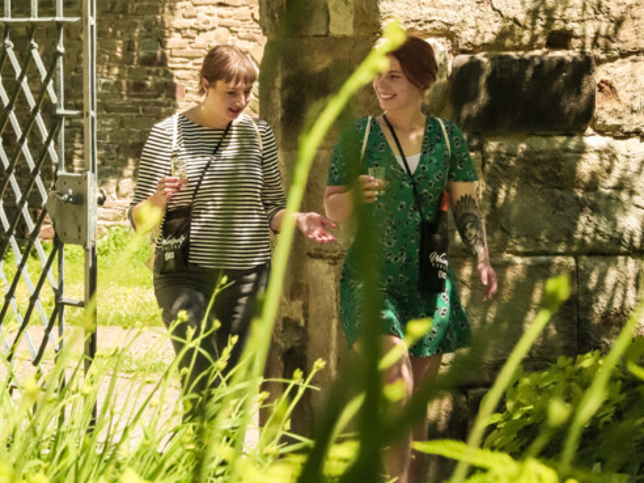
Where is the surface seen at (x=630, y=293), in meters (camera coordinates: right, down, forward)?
(0.97, 0.16, 8.01)

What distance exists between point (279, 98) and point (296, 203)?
752 centimetres

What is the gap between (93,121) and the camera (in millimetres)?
8767

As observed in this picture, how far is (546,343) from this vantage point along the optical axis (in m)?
8.05

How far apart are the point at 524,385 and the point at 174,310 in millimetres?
1535

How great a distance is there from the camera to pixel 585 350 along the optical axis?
810 centimetres

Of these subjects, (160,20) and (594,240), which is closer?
(594,240)

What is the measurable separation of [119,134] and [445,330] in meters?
18.0

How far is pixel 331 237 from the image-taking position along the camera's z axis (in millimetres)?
7485

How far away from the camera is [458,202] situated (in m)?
7.65

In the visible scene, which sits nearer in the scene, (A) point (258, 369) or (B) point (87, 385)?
(A) point (258, 369)

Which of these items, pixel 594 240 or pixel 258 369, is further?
pixel 594 240

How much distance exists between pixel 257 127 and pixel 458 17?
0.92 meters

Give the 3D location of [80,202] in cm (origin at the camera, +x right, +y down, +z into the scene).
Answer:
(-82, -13, 866)

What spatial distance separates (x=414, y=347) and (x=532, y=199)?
736 mm

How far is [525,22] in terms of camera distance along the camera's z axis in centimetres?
792

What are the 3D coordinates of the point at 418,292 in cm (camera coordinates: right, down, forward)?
(29, 15, 763)

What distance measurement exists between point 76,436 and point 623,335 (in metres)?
2.69

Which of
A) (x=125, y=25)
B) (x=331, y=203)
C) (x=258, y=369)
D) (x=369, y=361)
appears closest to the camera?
(x=369, y=361)

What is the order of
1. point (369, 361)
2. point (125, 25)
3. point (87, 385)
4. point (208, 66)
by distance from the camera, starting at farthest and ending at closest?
point (125, 25)
point (208, 66)
point (87, 385)
point (369, 361)

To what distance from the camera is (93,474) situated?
12.0 ft

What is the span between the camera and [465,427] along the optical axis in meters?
8.23

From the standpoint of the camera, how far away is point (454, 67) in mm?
7910
